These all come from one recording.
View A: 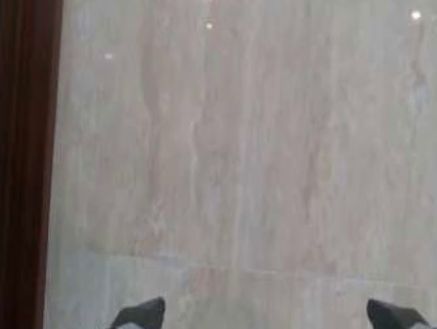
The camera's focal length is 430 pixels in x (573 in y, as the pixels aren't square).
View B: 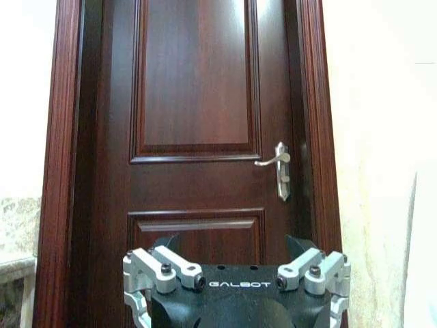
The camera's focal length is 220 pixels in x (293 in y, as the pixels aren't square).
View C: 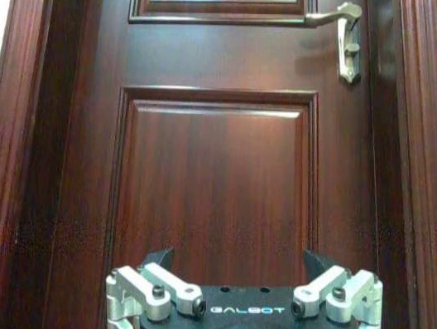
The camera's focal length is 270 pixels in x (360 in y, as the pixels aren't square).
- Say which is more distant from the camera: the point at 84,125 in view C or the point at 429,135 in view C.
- The point at 84,125 in view C
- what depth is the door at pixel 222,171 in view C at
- 0.556 metres
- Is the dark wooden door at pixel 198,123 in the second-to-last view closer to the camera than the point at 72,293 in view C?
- No
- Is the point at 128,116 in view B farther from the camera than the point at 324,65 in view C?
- Yes
